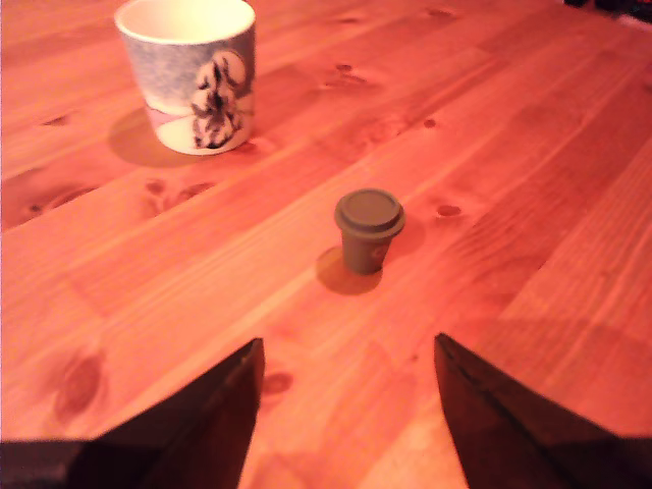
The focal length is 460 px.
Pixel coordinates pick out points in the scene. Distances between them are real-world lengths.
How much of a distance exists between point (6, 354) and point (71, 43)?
33.3 centimetres

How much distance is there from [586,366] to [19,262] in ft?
0.973

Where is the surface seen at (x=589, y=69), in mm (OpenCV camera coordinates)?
(252, -173, 448)

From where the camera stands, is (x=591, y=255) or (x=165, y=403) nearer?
(x=165, y=403)

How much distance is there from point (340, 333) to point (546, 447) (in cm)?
16.1

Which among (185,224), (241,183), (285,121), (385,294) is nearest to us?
(385,294)

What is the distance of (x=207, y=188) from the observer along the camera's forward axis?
11.74 inches

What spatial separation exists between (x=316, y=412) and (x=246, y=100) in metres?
0.211

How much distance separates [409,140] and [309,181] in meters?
0.092

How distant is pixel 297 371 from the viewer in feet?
0.702

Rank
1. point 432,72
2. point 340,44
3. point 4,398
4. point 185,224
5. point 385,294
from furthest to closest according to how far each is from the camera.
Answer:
point 340,44 > point 432,72 > point 185,224 > point 385,294 > point 4,398

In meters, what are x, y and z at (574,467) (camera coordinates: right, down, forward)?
(0.033, 0.030, 0.063)

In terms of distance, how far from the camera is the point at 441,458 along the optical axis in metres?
0.191

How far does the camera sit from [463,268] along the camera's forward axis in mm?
263

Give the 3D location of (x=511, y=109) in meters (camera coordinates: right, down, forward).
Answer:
(0.153, -0.117, 0.388)

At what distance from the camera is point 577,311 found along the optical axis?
0.811 ft

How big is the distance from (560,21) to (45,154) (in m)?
0.543

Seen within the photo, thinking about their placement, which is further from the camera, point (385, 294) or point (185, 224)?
point (185, 224)

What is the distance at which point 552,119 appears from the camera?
380 mm

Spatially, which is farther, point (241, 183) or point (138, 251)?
point (241, 183)

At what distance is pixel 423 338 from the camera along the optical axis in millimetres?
230

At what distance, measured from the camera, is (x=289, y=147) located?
1.098 feet

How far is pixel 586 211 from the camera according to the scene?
303mm
